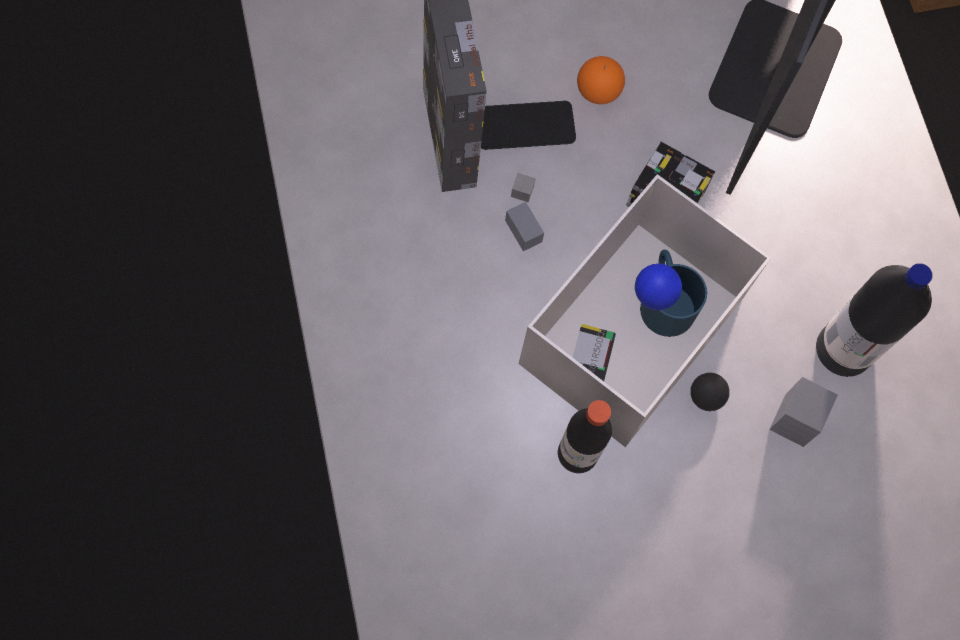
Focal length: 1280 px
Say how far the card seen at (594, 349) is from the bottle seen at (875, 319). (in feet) 1.4 ft
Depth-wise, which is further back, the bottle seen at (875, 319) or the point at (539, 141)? the point at (539, 141)
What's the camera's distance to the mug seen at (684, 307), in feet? 6.4 ft
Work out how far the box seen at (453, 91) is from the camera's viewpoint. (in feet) 5.6 ft
